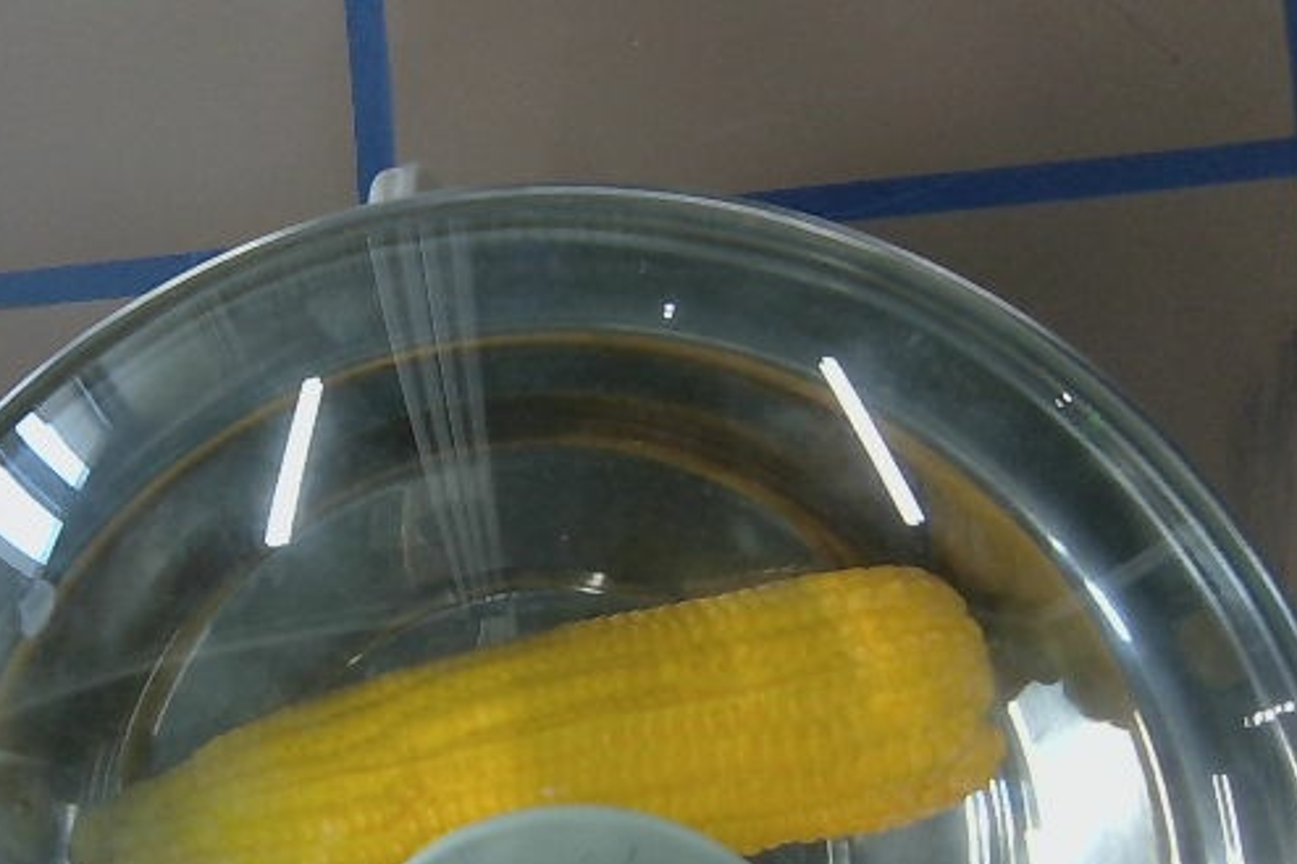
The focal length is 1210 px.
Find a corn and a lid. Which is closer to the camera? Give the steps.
Corn: pixel (804, 707), depth ≈ 21.4 cm
Lid: pixel (413, 432), depth ≈ 23.6 cm
Compare the depths: 21.4 < 23.6
Closer: corn
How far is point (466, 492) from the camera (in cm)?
25.7
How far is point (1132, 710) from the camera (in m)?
0.203
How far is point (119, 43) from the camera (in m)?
0.317
